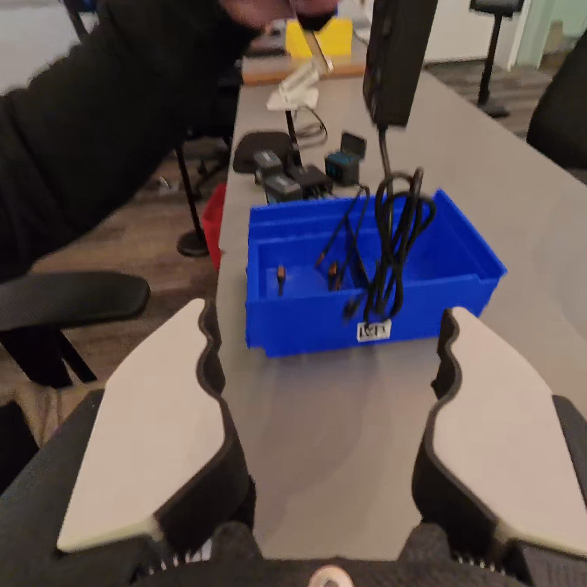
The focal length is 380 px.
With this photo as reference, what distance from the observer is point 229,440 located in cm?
7.4

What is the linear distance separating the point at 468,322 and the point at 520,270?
538mm

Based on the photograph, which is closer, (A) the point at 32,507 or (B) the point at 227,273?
(A) the point at 32,507

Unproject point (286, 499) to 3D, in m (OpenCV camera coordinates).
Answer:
(-0.006, 0.191, 0.329)

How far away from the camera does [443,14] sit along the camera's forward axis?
440.2 cm

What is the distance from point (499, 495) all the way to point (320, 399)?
1.192ft

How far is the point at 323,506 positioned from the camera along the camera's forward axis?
320mm

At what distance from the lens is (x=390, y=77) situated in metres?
0.199

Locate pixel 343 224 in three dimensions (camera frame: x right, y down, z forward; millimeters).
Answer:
(78, -100, 573)

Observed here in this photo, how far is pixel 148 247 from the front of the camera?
206.0 cm

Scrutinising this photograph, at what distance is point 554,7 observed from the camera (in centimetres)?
410.3

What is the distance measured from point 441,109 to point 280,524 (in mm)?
1274

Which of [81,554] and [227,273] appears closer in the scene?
[81,554]

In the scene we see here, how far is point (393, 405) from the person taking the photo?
0.394m

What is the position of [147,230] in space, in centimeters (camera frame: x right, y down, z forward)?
(-78.8, -32.7, 220.6)

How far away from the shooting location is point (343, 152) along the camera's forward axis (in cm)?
86.5

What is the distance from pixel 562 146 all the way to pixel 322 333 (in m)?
1.177

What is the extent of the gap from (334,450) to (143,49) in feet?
1.217

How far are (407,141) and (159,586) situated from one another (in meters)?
1.109

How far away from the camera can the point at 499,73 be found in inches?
169.61
